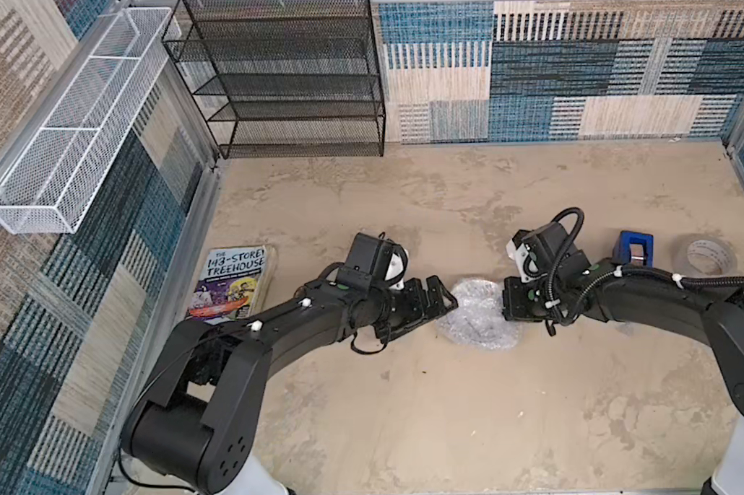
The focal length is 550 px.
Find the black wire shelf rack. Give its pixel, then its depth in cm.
(266, 74), 112.1 cm
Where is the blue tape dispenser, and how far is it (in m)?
(624, 240), 0.999 m
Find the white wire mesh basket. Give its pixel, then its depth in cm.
(60, 174), 72.9 cm
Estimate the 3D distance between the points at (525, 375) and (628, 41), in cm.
66.7
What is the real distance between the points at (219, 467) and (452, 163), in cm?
83.9
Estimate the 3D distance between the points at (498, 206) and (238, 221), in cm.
53.8
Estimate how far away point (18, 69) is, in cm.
72.5
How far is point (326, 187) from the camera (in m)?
1.163
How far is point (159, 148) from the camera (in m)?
1.068
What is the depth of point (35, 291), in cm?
75.0
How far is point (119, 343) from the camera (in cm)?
93.3
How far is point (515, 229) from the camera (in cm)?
109.6
